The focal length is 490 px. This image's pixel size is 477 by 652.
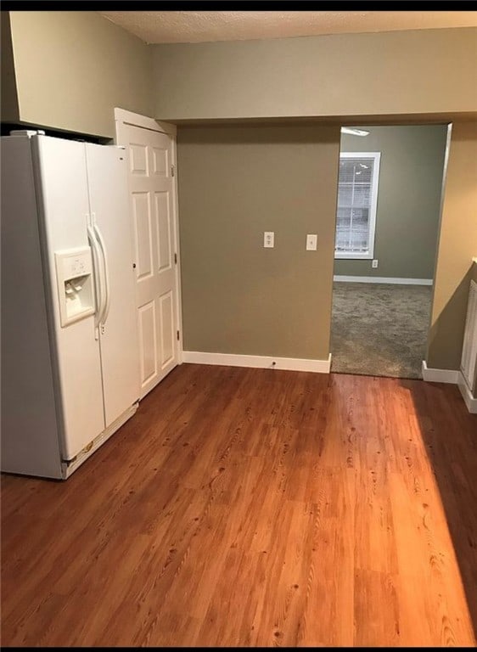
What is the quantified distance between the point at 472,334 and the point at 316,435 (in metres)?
1.42

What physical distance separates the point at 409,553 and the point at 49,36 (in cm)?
267

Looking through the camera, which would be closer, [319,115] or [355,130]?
[319,115]

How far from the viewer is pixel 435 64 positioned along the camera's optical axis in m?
3.13

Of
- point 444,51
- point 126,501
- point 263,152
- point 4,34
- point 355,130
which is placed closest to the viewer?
point 4,34

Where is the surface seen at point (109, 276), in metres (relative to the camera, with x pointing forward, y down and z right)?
(2.94, -0.30, -0.77)

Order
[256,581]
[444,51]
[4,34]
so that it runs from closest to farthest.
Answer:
[4,34], [256,581], [444,51]

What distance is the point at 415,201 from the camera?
7492 millimetres

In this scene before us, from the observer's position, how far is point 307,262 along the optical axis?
13.3 feet

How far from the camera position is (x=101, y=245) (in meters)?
2.74

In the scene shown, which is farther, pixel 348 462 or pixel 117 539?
pixel 348 462

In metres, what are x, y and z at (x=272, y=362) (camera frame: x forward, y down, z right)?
(4.32, 0.33, 0.30)

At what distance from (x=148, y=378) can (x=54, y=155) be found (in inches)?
74.4

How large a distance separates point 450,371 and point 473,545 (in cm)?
200

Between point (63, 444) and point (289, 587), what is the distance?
1380 mm

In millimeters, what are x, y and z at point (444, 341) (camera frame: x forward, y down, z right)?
(3926, 126, 1649)

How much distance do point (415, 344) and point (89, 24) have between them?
3922mm

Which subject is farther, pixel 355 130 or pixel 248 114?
pixel 355 130

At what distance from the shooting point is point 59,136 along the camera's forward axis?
9.21ft

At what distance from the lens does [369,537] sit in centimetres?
224

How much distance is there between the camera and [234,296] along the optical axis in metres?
4.27

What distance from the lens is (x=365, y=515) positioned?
7.87ft

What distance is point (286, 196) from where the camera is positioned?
3967 mm
